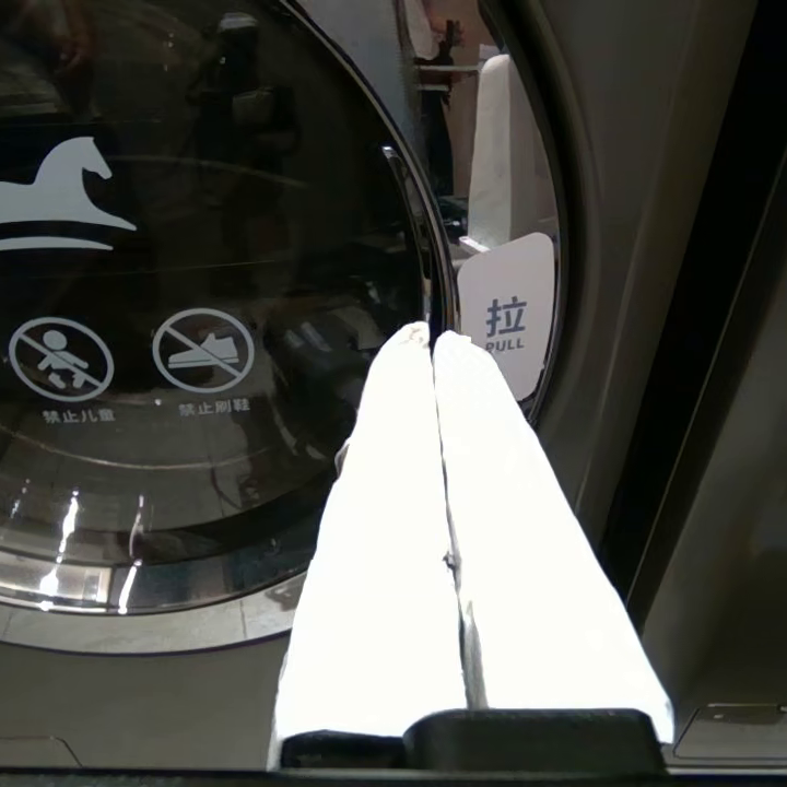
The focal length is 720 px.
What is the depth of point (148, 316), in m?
0.374
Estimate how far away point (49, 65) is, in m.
0.300
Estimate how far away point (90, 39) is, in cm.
29.4
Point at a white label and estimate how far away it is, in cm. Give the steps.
Location: (508, 274)
Edge pixels: (462, 316), (551, 316)
Apparent size = 551 - 462 = 89 px
Real size ~ 4.7 cm
Distance from the camera = focal length * real size / apparent size = 720 * 4.7 / 89 = 38.0 cm
